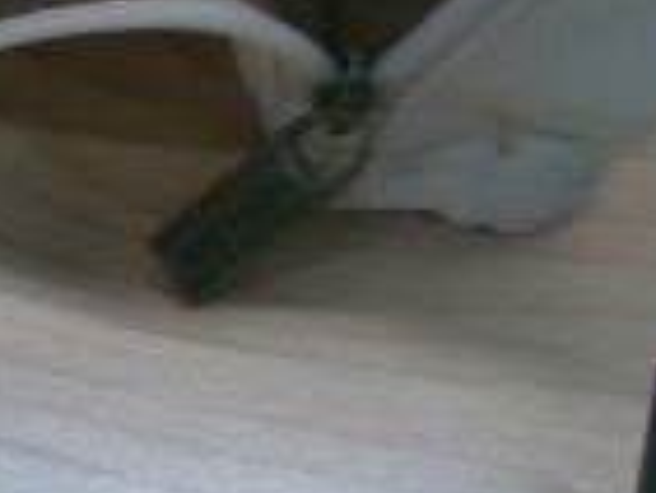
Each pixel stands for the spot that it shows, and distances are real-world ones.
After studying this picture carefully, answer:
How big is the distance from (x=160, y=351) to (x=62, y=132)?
0.036 meters

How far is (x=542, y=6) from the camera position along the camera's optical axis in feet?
0.323

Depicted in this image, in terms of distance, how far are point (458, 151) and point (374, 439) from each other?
3.4 centimetres

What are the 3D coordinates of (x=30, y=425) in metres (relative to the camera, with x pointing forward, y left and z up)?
(0.108, 0.033, -0.020)

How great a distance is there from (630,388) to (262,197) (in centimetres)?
4.7

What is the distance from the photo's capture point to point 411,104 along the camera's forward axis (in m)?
0.111

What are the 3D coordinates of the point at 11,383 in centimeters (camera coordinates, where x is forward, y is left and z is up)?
(11.1, 3.6, -1.6)

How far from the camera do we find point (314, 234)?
0.418 ft

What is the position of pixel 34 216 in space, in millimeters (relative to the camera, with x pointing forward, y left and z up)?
(124, 37, 4)

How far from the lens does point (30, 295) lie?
0.118 m

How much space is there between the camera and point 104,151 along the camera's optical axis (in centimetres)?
13.2

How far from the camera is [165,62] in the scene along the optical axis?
120 mm

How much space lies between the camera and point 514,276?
128 mm

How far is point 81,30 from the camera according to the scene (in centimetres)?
9.5

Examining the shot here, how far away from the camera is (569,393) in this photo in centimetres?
12.0
